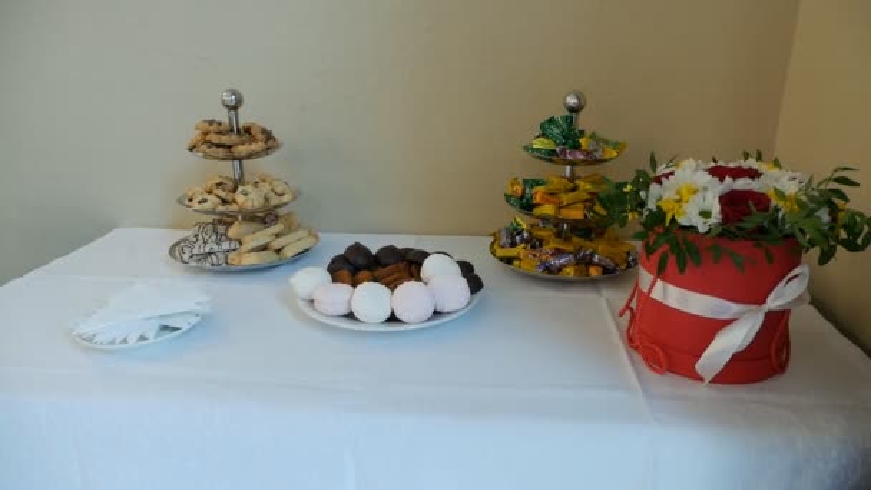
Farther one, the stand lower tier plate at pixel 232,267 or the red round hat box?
the stand lower tier plate
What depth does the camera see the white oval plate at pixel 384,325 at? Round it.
4 ft
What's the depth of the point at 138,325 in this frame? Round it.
4 ft
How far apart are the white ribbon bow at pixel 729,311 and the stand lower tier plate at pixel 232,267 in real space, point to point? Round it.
3 ft
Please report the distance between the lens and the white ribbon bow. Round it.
4 ft
